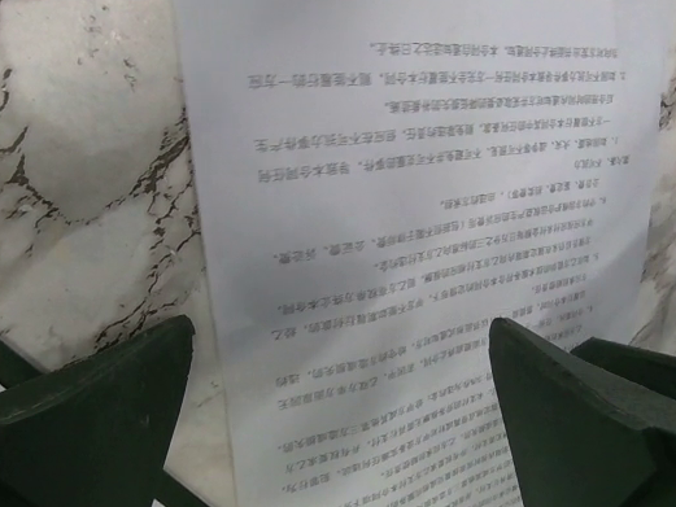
* **estimated depth of the spot at pixel (557, 497):** 9.6 cm
* **the spot at pixel (29, 228) or the spot at pixel (488, 134) in front:** the spot at pixel (29, 228)
* **the spot at pixel (56, 160) distance from lens:** 12.9 cm
* **larger camera distance the spot at pixel (491, 476) or the spot at pixel (317, 374):** the spot at pixel (491, 476)
* **depth at the spot at pixel (428, 212):** 18.3 cm
